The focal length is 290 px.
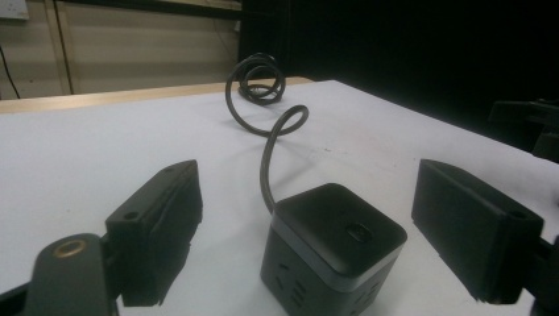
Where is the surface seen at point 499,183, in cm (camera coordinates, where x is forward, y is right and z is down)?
(36.6, 28.3, 3.3)

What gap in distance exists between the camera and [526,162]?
1.457 feet

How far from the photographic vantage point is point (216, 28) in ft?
5.302

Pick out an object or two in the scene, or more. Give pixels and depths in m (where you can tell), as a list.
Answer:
- block (332, 253): 0.136 m
- cable (265, 162)

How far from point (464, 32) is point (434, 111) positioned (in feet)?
0.660

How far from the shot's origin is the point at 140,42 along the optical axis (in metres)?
1.377

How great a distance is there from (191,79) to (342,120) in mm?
1394

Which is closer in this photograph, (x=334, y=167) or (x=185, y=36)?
(x=334, y=167)

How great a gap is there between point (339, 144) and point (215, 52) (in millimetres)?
1495

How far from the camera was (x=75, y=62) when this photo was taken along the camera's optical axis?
1.235 meters

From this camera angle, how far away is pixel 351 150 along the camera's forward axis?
14.72 inches

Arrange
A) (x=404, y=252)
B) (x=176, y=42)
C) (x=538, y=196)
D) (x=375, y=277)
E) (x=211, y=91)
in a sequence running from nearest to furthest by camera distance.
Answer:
1. (x=375, y=277)
2. (x=404, y=252)
3. (x=538, y=196)
4. (x=211, y=91)
5. (x=176, y=42)

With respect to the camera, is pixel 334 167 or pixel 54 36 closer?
pixel 334 167

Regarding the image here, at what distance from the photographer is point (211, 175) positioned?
0.272m

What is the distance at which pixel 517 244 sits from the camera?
64 mm

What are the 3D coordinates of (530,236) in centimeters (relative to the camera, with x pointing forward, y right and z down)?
(6.4, 5.6, 1.8)

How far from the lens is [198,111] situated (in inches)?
15.32

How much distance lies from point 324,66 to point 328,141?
803 millimetres
